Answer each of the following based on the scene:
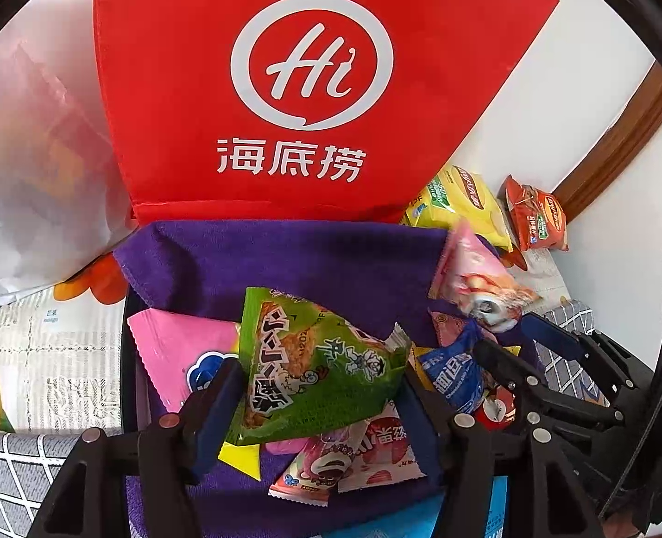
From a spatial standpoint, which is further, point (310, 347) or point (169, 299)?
point (169, 299)

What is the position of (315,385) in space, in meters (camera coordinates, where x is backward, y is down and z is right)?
(-0.097, 0.042, -0.005)

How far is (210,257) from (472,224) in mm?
267

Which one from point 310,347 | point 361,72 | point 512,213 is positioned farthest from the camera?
point 512,213

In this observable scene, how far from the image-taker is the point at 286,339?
10.4cm

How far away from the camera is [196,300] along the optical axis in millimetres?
189

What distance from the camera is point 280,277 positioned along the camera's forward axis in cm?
21.8

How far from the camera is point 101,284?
173mm

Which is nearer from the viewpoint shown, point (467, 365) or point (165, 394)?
point (165, 394)

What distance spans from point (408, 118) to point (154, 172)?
6.36 inches

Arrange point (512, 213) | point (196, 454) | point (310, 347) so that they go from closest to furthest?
point (196, 454)
point (310, 347)
point (512, 213)

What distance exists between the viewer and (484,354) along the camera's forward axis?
148 millimetres

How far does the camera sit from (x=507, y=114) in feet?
0.921

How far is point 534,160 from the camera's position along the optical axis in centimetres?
36.5

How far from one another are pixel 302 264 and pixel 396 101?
0.141 m

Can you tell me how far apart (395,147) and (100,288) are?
0.243 m

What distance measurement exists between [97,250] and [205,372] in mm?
161

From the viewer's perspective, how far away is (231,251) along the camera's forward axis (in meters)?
0.206

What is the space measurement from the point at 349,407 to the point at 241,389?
0.041 m

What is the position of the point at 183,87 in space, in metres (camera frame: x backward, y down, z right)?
(-0.109, -0.095, -0.073)

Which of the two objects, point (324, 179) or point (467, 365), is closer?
point (467, 365)

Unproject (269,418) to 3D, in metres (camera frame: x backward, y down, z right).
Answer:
(-0.096, 0.057, -0.023)

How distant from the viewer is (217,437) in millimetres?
70
